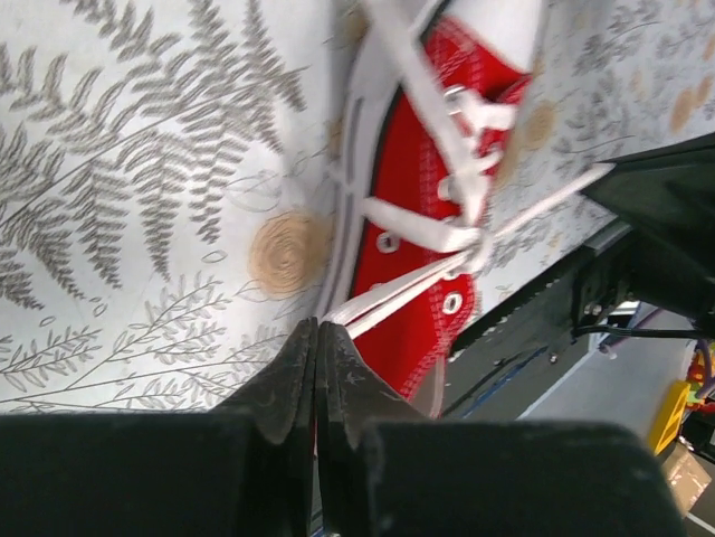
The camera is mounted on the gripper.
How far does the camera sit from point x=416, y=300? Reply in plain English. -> About 19.5 cm from the camera.
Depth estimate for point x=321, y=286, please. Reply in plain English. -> Close to 23.2 cm.
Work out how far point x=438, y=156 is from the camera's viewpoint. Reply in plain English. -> Roughly 18.5 cm.
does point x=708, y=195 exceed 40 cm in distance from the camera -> no
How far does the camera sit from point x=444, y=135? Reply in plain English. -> It's 17.3 cm away.
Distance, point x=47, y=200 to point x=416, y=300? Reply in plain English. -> About 13.6 cm apart.
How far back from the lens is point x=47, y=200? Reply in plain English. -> Looks like 14.5 cm.
